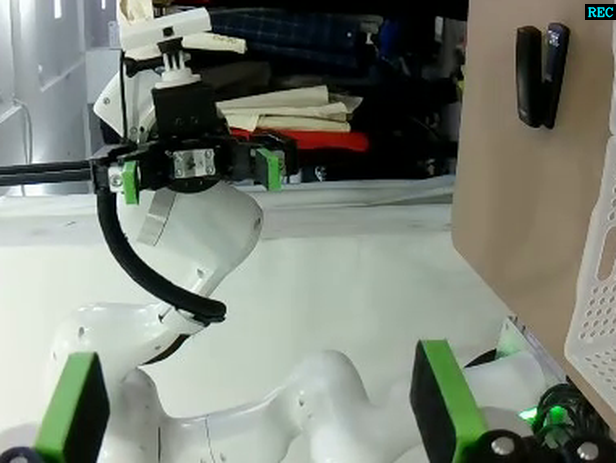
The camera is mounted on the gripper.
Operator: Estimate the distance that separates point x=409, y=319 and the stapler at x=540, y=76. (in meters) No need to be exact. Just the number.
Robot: 1.6
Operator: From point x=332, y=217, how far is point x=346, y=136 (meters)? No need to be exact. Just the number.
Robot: 0.3
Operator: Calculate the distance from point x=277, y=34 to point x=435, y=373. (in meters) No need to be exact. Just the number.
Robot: 1.7
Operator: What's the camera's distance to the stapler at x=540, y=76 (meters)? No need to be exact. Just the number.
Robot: 0.6
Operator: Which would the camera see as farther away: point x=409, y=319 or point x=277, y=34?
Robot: point x=409, y=319
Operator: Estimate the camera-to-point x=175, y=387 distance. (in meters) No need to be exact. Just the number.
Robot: 2.1
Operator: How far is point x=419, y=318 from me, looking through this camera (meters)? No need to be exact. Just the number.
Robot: 2.1
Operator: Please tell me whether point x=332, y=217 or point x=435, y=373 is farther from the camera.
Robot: point x=332, y=217
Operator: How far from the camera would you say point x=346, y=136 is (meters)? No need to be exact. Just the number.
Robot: 2.0
